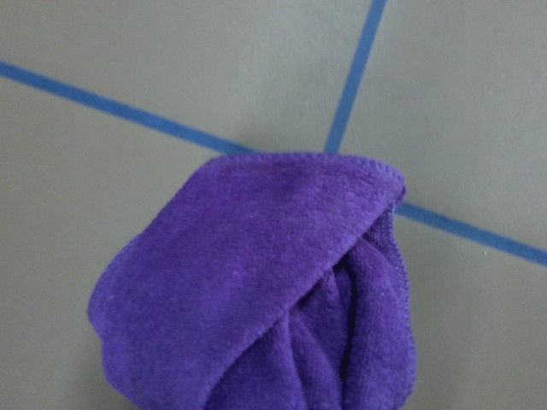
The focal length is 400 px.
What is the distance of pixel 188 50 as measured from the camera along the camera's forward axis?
0.921ft

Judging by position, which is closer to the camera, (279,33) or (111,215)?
(111,215)

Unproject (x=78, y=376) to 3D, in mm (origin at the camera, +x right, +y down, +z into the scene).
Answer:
(-124, 109, 250)

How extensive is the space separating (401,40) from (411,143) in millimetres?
77

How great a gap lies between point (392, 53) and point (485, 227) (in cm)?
14.0

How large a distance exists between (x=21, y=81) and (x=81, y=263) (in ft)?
0.439

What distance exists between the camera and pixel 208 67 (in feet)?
0.917

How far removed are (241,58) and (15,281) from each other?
213 mm

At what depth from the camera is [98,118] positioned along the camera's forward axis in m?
0.272

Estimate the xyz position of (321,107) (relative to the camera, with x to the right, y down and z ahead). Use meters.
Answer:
(0.033, -0.068, 0.279)

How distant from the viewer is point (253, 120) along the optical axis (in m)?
0.276

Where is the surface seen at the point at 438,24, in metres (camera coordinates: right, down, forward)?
(0.121, -0.132, 0.290)

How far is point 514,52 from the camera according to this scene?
0.290 metres

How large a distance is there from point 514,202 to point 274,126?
17.6cm

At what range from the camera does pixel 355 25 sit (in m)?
0.288

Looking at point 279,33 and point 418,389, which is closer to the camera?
point 418,389

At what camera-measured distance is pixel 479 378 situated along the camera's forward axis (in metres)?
0.259

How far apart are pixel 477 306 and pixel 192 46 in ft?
0.872

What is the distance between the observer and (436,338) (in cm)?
26.1

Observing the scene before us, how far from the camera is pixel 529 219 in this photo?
27.4 cm
